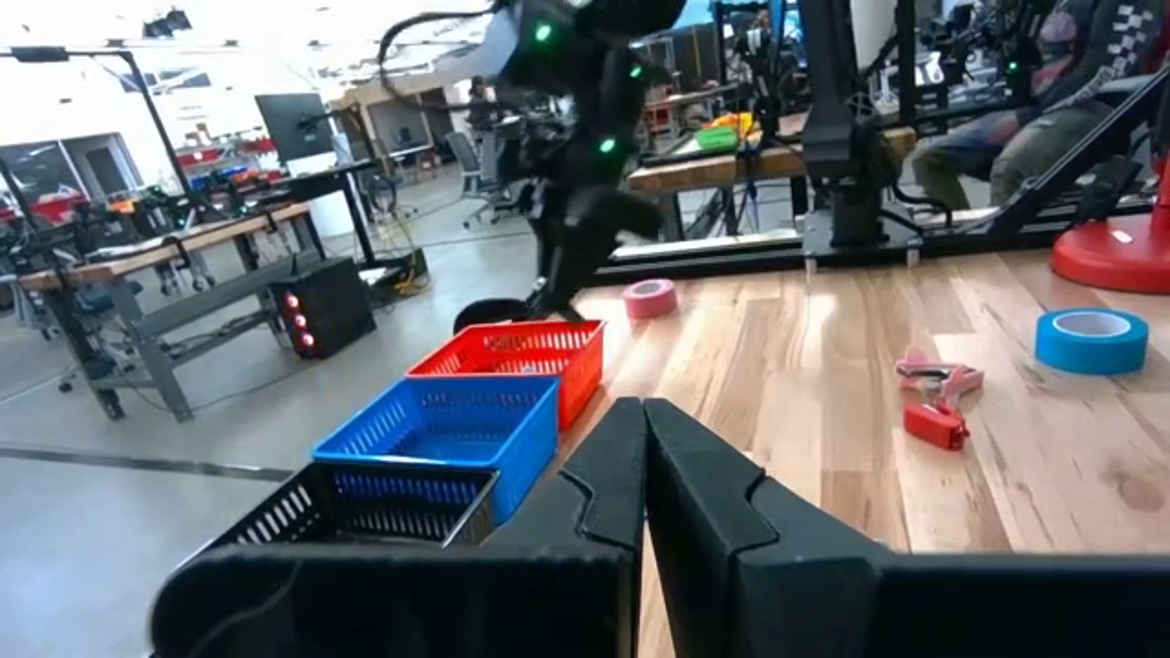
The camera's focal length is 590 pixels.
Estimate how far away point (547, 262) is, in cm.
49.8
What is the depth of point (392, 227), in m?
5.41
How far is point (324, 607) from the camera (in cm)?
3.5
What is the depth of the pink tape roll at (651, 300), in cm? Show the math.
Physical size ≈ 5.8 cm
Edges: (625, 305), (675, 292)
Size in the image = √((675 − 625)² + (305 − 292)²) = 52 px
Distance = focal length × physical size / size in the image = 590 × 5.8 / 52 = 65.8 cm
